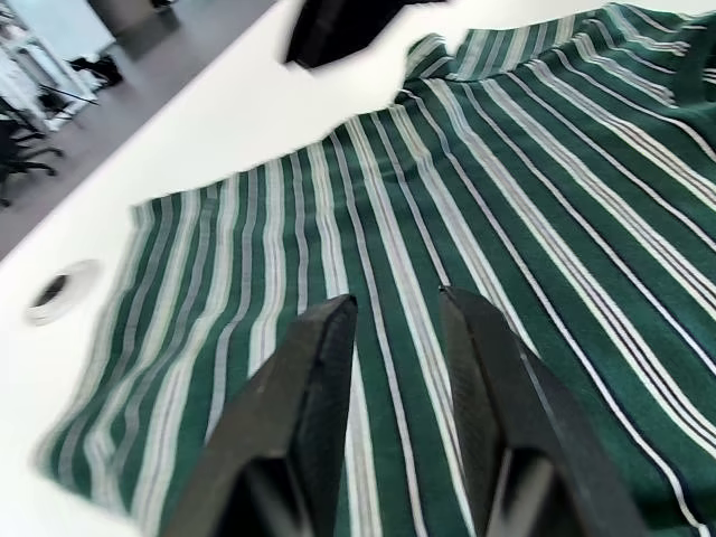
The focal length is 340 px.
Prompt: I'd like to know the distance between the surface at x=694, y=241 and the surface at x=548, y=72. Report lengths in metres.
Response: 0.199 m

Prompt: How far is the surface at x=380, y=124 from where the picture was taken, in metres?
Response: 0.308 m

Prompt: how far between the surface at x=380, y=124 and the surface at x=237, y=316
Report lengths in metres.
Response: 0.210 m

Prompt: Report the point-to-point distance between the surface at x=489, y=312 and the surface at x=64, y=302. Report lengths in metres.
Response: 0.363 m

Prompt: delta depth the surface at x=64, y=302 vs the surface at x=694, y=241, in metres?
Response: 0.124 m

